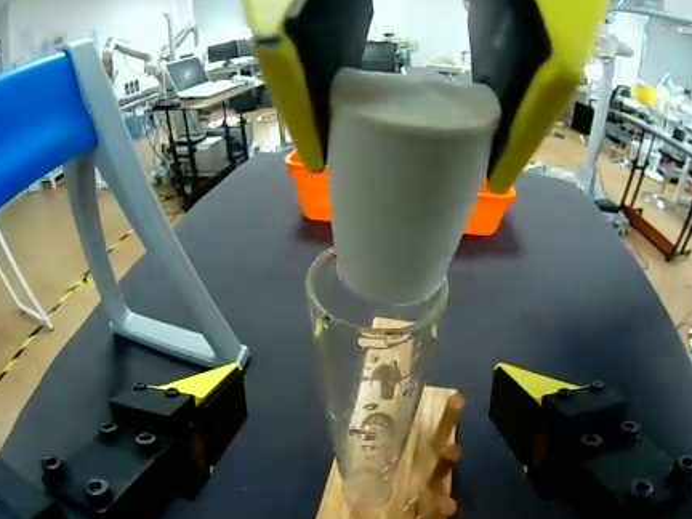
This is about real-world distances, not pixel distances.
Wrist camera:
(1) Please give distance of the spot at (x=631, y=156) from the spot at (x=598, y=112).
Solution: 222 centimetres
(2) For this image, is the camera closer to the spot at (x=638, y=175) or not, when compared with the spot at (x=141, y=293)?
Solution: no
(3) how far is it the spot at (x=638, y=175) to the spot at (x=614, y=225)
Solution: 166 centimetres
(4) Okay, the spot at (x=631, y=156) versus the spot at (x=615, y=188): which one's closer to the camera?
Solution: the spot at (x=615, y=188)
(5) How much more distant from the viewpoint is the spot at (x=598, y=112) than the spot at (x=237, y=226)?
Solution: 119 centimetres
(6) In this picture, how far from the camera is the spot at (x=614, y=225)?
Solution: 171 centimetres
